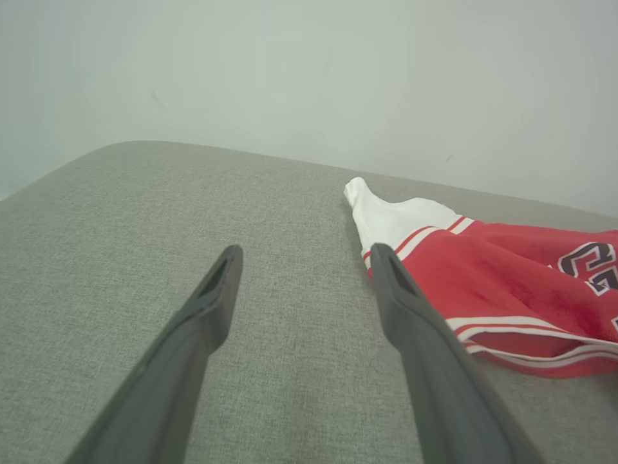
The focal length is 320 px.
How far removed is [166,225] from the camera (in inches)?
10.83

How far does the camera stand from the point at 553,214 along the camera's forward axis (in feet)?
1.414

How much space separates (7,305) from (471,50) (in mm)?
674

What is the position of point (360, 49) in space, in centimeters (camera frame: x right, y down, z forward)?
(8.7, -30.6, 53.5)

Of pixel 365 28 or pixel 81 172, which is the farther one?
pixel 365 28

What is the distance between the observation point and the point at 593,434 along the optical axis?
178 mm

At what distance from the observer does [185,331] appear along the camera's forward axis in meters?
0.073

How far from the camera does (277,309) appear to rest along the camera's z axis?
216 millimetres

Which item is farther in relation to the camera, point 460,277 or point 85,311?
point 460,277

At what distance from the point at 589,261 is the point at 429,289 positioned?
0.438 ft

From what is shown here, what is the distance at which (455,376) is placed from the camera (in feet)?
0.203

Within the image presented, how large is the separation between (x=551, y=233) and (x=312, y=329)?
0.223 meters

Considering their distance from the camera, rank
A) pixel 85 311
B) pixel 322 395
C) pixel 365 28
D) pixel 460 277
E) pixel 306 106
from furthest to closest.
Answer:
1. pixel 306 106
2. pixel 365 28
3. pixel 460 277
4. pixel 85 311
5. pixel 322 395

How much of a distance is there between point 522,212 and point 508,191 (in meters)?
0.266

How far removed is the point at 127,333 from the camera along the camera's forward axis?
0.189m

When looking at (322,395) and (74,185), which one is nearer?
(322,395)

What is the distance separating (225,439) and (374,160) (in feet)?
1.839

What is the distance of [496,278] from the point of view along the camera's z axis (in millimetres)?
231

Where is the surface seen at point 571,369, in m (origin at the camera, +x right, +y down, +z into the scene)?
(0.176, 0.092, 0.201)

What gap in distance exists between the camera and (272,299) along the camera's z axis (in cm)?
22.1

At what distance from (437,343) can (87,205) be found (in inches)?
13.06

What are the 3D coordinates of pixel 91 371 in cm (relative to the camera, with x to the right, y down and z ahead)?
(-12.5, 8.0, 16.9)

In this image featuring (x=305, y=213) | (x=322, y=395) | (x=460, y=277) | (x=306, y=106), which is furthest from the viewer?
(x=306, y=106)
